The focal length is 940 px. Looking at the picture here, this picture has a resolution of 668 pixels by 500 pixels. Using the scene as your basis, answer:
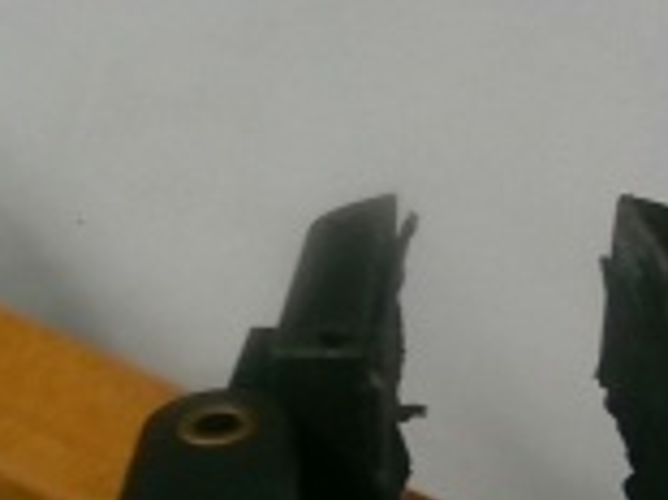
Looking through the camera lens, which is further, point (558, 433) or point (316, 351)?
point (558, 433)

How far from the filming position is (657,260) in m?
0.089

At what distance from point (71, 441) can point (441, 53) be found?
26.5 centimetres

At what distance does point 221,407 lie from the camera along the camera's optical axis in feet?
0.248

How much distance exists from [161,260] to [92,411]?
0.581 ft

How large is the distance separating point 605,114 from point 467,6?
79 mm

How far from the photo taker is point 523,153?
0.318 metres

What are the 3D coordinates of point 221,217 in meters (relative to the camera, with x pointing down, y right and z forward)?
(-0.011, -0.036, 0.312)

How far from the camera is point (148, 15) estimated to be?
15.14 inches

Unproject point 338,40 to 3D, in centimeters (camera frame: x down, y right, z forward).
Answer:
(-8.1, 0.2, 36.5)

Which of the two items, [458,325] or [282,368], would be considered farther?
[458,325]

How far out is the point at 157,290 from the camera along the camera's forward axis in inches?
11.60

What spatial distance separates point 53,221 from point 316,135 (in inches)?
3.66

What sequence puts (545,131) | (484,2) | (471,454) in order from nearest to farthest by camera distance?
1. (471,454)
2. (545,131)
3. (484,2)

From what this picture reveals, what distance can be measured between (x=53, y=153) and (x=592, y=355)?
7.80 inches

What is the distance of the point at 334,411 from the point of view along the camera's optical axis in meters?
0.078

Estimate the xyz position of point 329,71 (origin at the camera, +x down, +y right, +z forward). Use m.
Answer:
(-0.068, -0.001, 0.354)

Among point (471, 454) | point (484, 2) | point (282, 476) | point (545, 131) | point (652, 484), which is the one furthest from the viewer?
point (484, 2)

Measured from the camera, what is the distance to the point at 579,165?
1.024 ft

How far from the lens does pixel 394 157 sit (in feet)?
1.056

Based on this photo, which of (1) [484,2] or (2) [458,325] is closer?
(2) [458,325]

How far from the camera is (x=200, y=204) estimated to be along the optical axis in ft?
1.038
